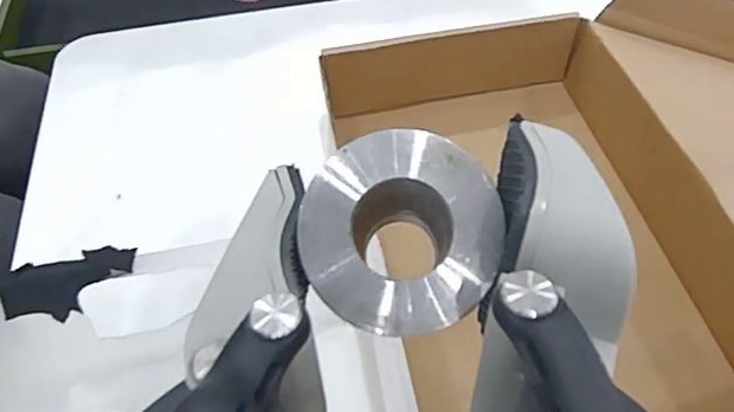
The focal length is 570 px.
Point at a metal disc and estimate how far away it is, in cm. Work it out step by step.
Position in the image: (418, 178)
Opposite edges: (400, 129), (400, 335)
Size in pixels = 335 − 129 = 206 px
Real size ≈ 4.1 cm
Distance = focal length × real size / size in pixels = 570 × 4.1 / 206 = 11.3 cm
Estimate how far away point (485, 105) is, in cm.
47.1
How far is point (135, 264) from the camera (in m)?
0.267
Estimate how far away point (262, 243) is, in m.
0.106
